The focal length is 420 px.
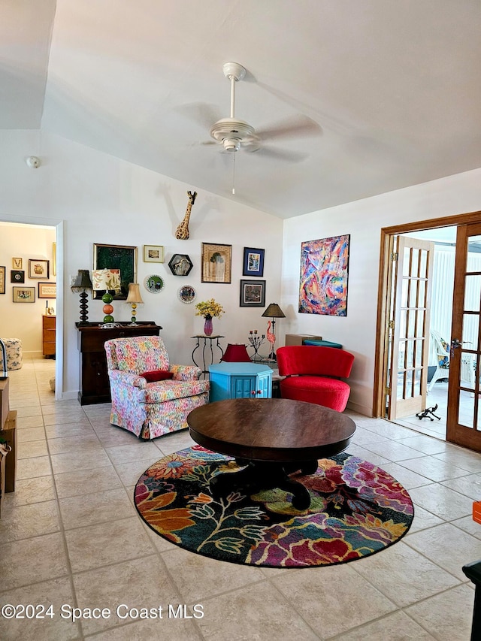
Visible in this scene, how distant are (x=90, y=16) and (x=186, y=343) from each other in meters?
3.95

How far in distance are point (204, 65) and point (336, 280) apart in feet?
10.1

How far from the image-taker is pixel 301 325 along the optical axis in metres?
6.09

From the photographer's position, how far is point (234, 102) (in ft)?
10.4

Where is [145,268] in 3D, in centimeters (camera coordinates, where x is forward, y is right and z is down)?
(557, -126, -69)

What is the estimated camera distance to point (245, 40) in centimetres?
264

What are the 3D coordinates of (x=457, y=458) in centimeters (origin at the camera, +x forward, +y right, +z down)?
(361, 186, 118)

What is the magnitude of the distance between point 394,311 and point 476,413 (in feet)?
4.49

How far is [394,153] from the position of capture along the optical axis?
3707mm

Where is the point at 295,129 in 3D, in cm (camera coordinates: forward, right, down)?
(368, 49, -168)

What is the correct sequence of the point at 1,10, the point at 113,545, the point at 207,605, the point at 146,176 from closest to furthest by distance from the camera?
the point at 207,605 < the point at 113,545 < the point at 1,10 < the point at 146,176

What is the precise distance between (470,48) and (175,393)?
3.36 m

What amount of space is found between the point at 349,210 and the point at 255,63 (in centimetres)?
264

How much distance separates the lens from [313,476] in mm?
3115

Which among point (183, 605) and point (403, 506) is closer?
point (183, 605)

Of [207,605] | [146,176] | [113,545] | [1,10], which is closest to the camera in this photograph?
[207,605]

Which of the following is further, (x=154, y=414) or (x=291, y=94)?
(x=154, y=414)

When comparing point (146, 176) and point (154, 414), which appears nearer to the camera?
point (154, 414)

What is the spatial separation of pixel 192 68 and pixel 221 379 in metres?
2.69

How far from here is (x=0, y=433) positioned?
2.76m

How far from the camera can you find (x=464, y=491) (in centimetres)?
295

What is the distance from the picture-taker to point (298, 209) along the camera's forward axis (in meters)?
5.84

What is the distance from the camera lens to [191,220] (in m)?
5.80
